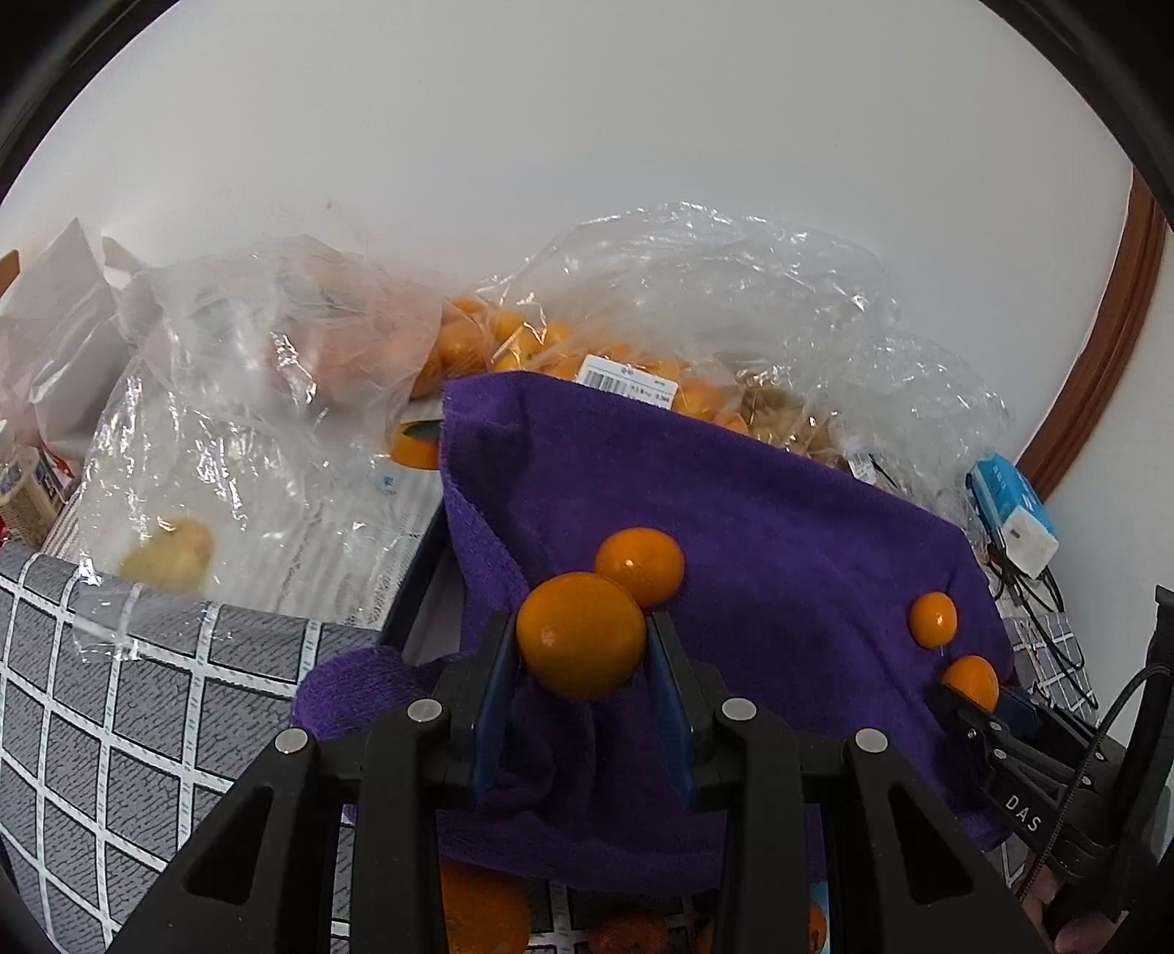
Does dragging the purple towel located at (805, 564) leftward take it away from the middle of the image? No
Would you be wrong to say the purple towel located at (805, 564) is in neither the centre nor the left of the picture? No
